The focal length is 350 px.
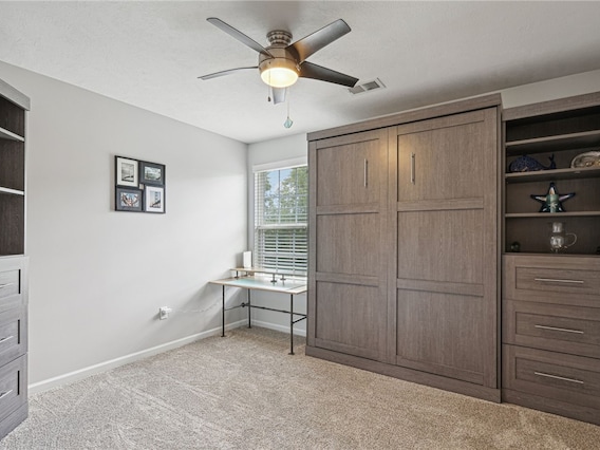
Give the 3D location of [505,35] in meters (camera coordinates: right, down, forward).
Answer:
(1.29, -1.19, 2.23)

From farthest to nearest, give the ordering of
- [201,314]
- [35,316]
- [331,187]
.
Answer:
[201,314] > [331,187] > [35,316]

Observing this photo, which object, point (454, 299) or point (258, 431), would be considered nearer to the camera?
point (258, 431)

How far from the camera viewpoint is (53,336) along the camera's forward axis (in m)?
2.85

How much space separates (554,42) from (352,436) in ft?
9.32

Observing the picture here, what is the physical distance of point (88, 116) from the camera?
3098 millimetres

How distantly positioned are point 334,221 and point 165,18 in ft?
7.09

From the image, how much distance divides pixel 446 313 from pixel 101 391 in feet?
9.27

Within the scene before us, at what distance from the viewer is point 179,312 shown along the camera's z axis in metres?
3.91

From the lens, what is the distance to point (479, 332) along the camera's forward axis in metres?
2.70

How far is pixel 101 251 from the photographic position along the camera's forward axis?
10.6ft

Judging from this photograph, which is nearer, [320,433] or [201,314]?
[320,433]

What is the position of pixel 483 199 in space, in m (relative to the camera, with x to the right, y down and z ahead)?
(1.40, -0.20, 2.71)

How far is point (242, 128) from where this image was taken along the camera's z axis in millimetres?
4178

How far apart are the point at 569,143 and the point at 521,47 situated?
0.86 meters

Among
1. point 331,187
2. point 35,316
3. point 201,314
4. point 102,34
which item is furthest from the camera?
point 201,314

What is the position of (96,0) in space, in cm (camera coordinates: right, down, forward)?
(-109, -120, 187)

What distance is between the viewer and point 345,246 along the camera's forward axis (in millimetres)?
3391

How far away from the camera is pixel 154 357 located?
355 cm

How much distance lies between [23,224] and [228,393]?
1.91 meters

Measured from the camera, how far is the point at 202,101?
3.34 metres

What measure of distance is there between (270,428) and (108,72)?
112 inches

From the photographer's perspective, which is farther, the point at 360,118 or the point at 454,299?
the point at 360,118
